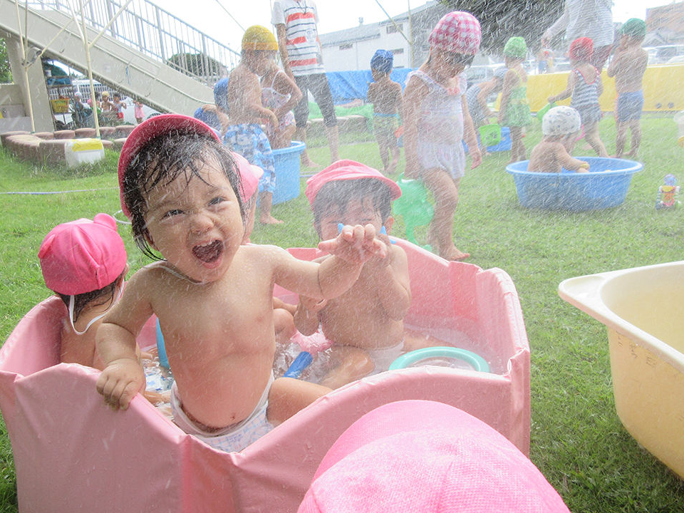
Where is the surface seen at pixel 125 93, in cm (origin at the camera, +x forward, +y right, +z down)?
(1050, -431, -324)

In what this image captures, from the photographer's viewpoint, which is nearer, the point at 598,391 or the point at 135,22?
the point at 598,391

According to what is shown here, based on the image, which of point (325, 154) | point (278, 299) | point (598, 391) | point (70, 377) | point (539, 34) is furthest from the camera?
point (539, 34)

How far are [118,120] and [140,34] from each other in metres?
2.99

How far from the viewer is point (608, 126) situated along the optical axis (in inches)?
374

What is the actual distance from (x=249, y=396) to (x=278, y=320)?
758 mm

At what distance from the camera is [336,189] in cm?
204

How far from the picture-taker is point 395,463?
0.70 meters

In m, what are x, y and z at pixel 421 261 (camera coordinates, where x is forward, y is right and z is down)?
(2.39, 0.36, 0.02)

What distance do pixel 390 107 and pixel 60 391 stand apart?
5.51 m

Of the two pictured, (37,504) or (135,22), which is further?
(135,22)

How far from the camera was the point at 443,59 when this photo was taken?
3176 millimetres

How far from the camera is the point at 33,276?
3350mm

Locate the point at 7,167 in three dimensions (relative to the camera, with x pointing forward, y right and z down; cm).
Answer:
(851, -541, -145)

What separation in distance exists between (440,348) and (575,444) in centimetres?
54

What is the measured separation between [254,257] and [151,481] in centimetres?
64

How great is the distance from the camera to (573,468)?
155cm

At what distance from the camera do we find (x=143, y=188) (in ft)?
4.21

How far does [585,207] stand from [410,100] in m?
1.96

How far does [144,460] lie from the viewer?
1125 millimetres

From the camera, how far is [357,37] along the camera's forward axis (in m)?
7.61

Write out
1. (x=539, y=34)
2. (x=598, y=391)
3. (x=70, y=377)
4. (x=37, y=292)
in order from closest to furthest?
(x=70, y=377) < (x=598, y=391) < (x=37, y=292) < (x=539, y=34)
